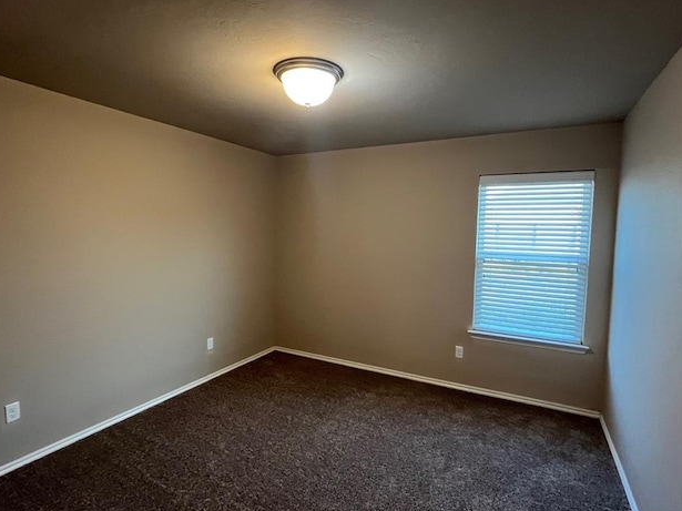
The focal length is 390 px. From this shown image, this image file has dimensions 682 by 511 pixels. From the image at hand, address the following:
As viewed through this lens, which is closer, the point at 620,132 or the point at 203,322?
the point at 620,132

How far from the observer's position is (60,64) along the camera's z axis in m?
2.08

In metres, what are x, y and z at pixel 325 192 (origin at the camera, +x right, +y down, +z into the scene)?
(-0.17, -0.70, 4.31)

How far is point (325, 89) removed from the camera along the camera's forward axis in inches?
82.2

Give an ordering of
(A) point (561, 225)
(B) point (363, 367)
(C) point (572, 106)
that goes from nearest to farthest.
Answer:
(C) point (572, 106), (A) point (561, 225), (B) point (363, 367)

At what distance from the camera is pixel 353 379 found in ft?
12.8

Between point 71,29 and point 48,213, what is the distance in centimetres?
131

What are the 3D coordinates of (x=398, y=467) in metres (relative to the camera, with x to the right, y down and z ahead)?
(0.37, 1.35, 2.47)

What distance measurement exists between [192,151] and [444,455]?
320cm

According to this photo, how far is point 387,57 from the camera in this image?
75.1 inches

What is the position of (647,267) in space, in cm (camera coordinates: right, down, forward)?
(169, 7, 214)

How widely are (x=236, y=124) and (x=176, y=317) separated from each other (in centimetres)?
177

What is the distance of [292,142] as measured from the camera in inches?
153

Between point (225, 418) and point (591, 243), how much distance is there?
3237 mm

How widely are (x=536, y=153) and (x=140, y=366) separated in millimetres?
3746

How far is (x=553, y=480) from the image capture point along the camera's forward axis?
2367 millimetres

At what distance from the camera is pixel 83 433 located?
2.75 metres

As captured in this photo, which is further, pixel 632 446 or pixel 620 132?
pixel 620 132

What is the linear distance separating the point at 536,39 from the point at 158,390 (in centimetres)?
362

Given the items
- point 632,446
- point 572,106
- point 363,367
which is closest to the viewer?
point 632,446

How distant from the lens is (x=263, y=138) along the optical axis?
3.69 m

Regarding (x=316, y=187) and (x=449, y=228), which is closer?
(x=449, y=228)

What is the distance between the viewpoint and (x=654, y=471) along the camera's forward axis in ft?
5.98
